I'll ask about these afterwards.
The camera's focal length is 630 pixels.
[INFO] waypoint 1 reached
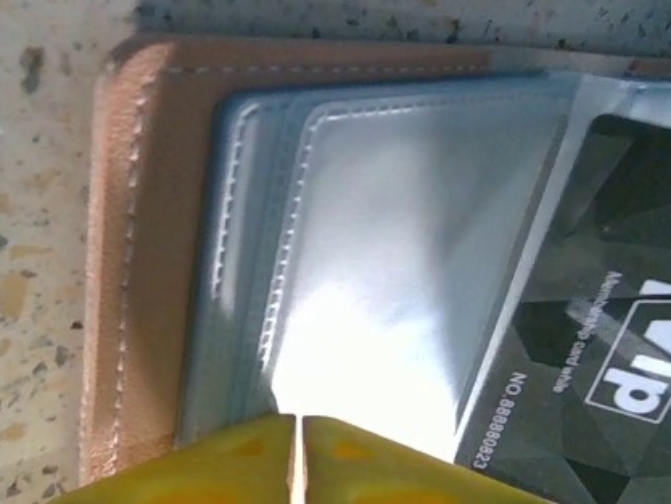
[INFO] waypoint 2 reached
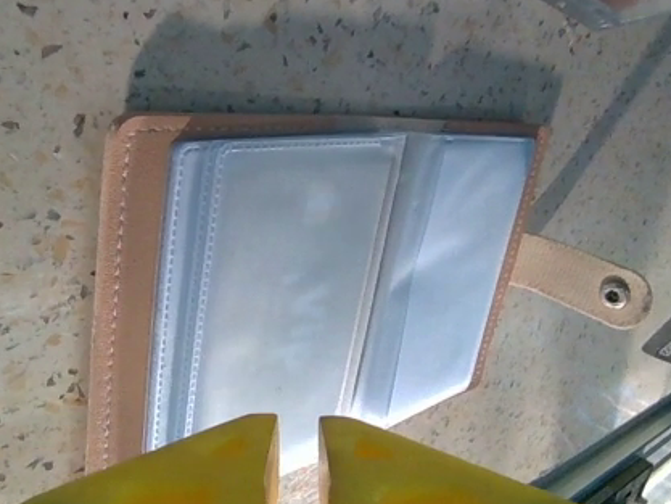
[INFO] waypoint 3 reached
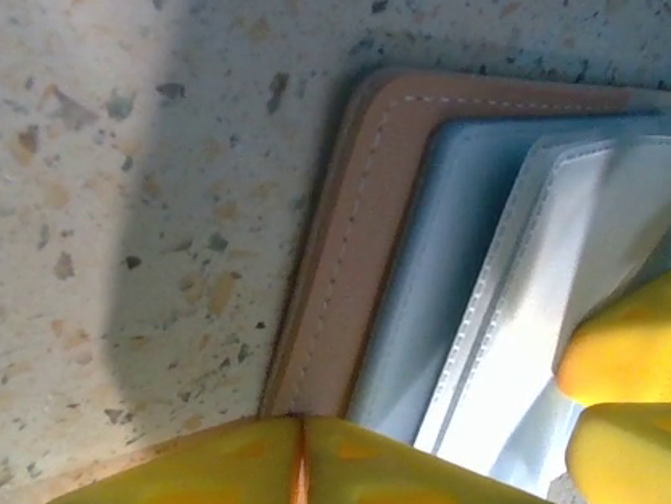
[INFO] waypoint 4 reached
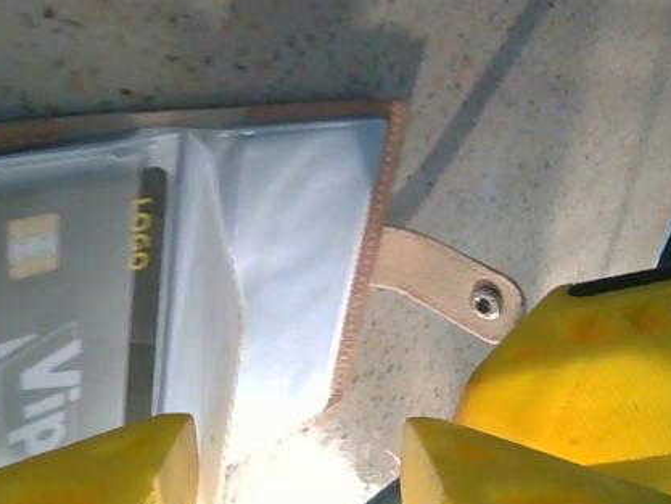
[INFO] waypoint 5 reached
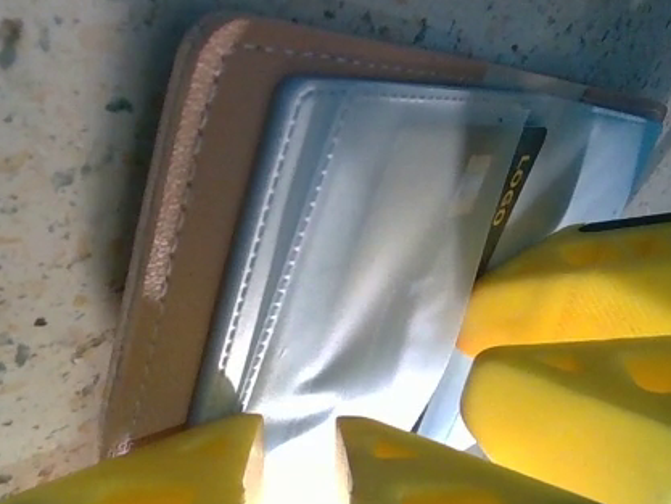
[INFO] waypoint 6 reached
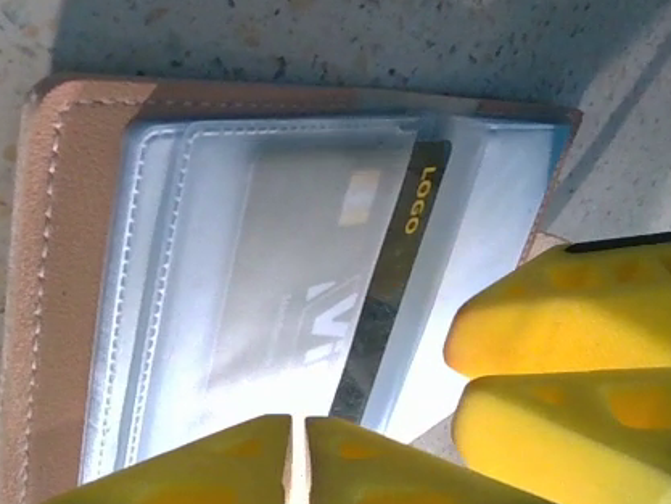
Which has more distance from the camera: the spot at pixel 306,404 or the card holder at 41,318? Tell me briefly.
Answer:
The spot at pixel 306,404, by depth.
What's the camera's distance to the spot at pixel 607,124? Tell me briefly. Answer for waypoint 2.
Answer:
Its depth is about 0.264 m.
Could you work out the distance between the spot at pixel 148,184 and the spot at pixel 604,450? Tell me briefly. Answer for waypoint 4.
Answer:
About 0.104 m, straight-line.
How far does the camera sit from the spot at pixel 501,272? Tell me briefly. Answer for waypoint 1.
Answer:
Maybe 0.115 m.
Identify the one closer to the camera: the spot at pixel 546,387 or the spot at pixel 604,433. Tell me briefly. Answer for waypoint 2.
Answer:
The spot at pixel 546,387 is nearer the lens.
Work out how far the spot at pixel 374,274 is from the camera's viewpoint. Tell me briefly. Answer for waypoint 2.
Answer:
Somewhere near 0.172 m.
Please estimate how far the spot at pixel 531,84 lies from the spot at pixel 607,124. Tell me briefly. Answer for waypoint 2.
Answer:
0.070 m
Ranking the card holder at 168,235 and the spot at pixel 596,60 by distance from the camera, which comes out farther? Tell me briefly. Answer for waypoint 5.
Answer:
The spot at pixel 596,60, it's more distant.
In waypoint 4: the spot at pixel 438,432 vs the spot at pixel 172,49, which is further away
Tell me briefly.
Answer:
The spot at pixel 172,49, by depth.
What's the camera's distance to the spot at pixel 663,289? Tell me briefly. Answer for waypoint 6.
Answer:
Close to 0.134 m.
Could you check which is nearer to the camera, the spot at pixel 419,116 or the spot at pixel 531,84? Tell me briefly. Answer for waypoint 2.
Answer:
The spot at pixel 419,116, it seems.
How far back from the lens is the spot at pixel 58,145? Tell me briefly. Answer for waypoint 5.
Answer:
It's roughly 0.059 m from the lens.
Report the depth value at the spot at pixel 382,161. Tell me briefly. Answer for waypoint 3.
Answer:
About 0.075 m from the camera.
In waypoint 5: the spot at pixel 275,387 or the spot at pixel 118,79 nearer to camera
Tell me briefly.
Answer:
the spot at pixel 118,79
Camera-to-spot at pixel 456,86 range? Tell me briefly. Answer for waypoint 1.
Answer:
The camera is 0.084 m from the spot at pixel 456,86.
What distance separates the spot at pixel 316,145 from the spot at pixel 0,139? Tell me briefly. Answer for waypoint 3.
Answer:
That's roughly 0.034 m.
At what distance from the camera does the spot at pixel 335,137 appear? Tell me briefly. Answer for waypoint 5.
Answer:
The camera is 0.074 m from the spot at pixel 335,137.
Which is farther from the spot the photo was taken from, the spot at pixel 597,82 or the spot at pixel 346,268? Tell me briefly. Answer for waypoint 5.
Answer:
The spot at pixel 597,82 is further.
